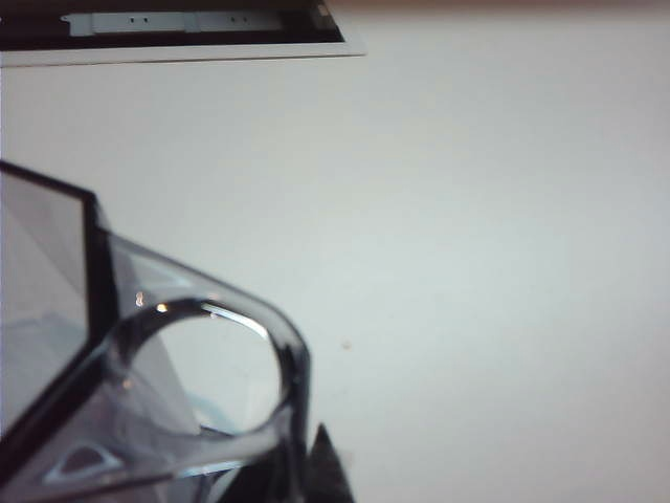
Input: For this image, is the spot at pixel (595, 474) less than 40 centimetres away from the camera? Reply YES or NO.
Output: YES.
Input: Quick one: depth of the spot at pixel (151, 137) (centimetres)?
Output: 24.4 centimetres.
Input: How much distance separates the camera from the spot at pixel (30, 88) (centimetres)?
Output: 25.2 centimetres.
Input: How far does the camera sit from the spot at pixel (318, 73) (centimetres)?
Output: 30.3 centimetres.
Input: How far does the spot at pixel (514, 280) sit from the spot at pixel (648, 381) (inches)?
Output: 2.7 inches.
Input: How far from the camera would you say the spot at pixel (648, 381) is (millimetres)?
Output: 205 millimetres.
